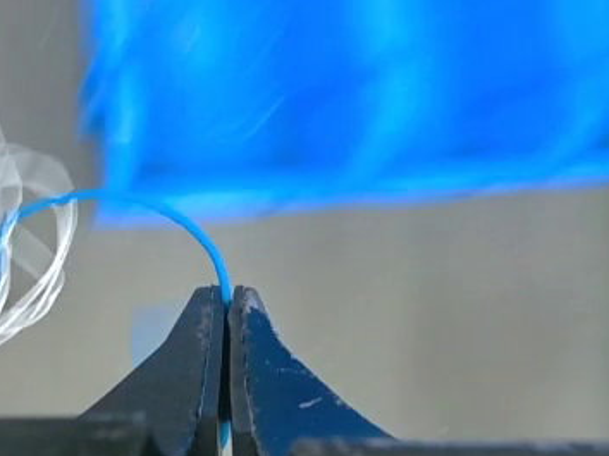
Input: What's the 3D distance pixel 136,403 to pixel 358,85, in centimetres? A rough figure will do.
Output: About 32 cm.
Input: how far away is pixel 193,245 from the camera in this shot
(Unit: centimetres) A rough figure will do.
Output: I'd estimate 44 cm.
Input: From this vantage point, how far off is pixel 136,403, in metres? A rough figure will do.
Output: Pixel 136,403 sits about 0.08 m away.
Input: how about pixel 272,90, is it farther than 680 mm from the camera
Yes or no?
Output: no
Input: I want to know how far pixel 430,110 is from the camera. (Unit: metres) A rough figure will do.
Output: Pixel 430,110 sits about 0.54 m away.
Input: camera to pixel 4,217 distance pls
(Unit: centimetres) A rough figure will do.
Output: Pixel 4,217 sits about 39 cm away.
